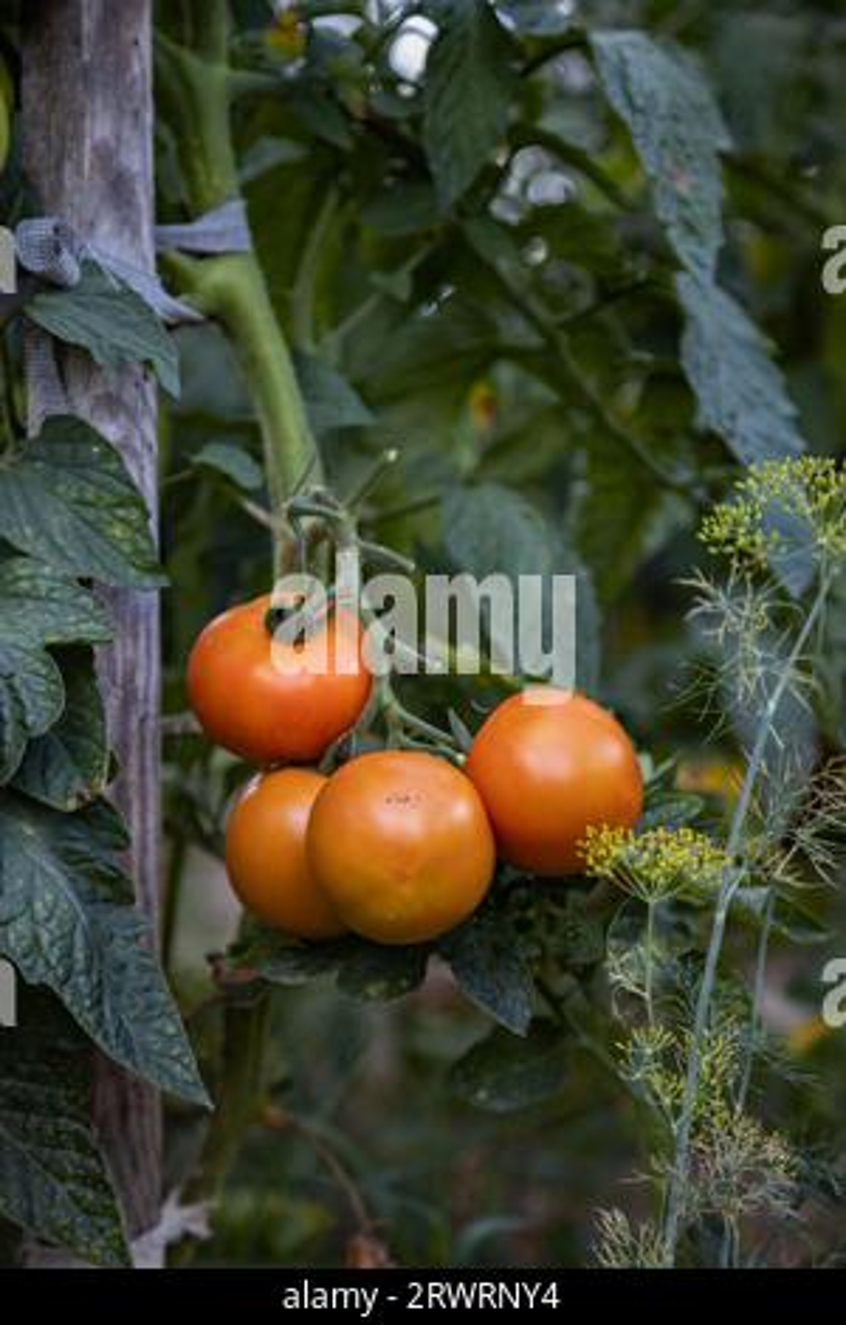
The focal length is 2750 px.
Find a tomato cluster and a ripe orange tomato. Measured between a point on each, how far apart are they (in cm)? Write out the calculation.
Tomato cluster: at (393, 802), depth ≈ 95.0 cm
Ripe orange tomato: at (401, 847), depth ≈ 94.9 cm
Difference across the image ≈ 1.6 cm
Depth difference = 95.0 - 94.9 = 0.1 cm
Straight-line distance = sqrt(difference across the image^2 + depth difference^2) = sqrt(1.6^2 + 0.1^2) = 1.6 cm
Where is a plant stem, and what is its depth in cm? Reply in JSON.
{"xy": [723, 917], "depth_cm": 92.5}
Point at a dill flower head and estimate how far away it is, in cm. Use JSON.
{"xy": [655, 861], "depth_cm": 94.7}
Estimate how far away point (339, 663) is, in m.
0.993
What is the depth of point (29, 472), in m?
1.005
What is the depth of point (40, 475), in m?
1.005
